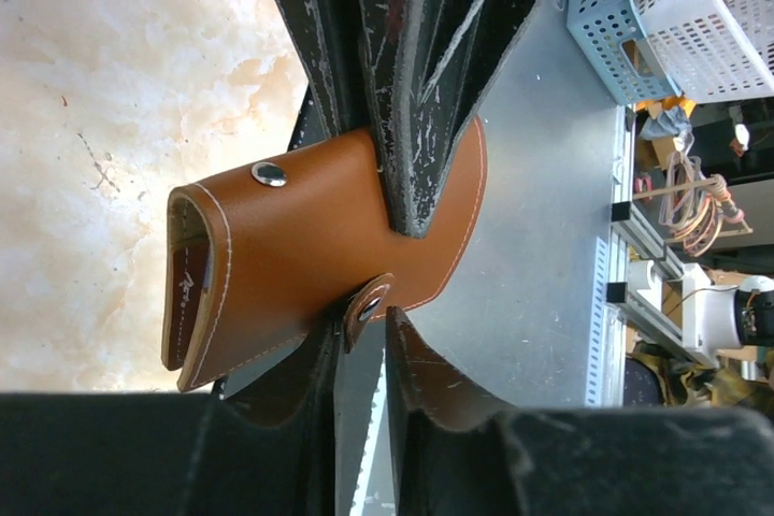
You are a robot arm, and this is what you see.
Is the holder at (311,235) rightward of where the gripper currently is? no
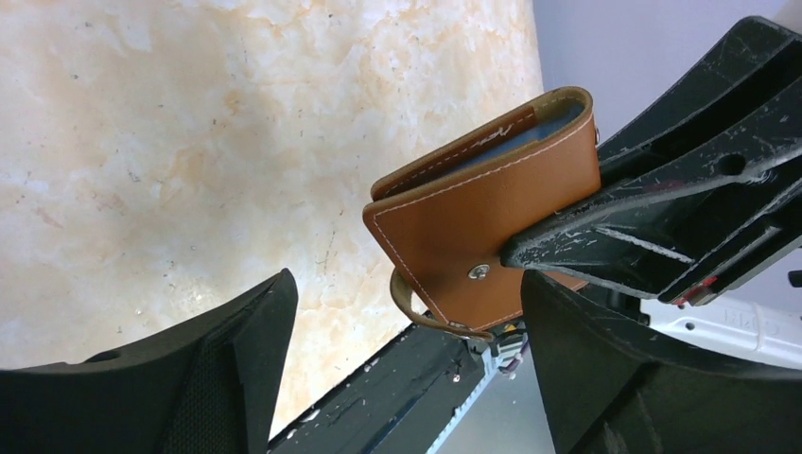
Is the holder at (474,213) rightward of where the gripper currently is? yes
